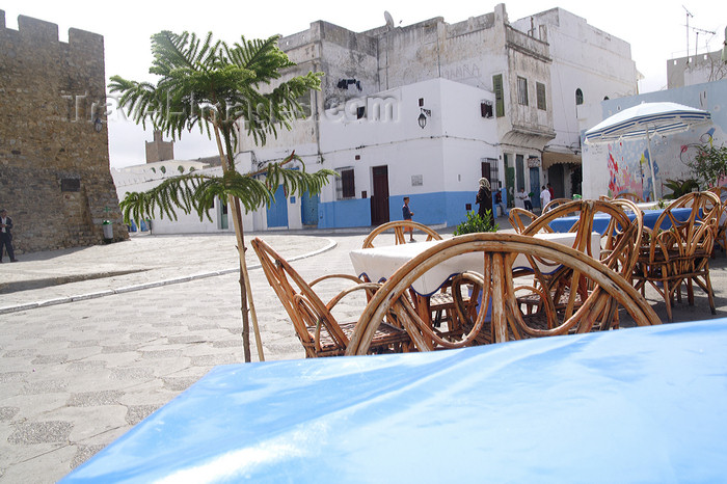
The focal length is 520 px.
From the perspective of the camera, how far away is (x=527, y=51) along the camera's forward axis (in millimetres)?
22078

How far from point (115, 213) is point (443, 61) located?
15215 millimetres

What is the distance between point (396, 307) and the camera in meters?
1.66

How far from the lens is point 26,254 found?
16.7 m

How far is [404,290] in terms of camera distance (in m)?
1.45

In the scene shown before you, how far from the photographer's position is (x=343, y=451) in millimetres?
694

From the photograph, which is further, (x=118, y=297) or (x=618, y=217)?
(x=118, y=297)

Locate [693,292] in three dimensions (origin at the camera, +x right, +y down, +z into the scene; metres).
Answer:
(2.90, 0.44, 4.59)

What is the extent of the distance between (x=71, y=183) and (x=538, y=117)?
1880 cm

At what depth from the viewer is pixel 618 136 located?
31.5ft

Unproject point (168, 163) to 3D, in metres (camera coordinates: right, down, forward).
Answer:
(-15.80, -6.36, 42.34)

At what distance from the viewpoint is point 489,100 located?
21391 mm

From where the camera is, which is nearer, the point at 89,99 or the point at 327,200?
the point at 89,99

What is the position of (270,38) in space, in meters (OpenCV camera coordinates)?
(-0.48, -1.06, 2.72)

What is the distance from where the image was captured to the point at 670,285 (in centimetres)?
434

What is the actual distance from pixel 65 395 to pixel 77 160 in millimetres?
18180

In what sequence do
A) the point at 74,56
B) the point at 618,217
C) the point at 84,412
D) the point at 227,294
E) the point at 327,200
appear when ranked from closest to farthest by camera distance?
the point at 618,217
the point at 84,412
the point at 227,294
the point at 74,56
the point at 327,200

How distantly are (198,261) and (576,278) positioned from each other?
34.2 ft

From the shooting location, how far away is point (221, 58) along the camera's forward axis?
2688 millimetres

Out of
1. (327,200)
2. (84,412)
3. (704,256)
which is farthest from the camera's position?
(327,200)

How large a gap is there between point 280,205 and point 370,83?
23.8 feet

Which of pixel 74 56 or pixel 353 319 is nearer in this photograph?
pixel 353 319

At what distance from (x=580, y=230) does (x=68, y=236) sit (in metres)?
19.6
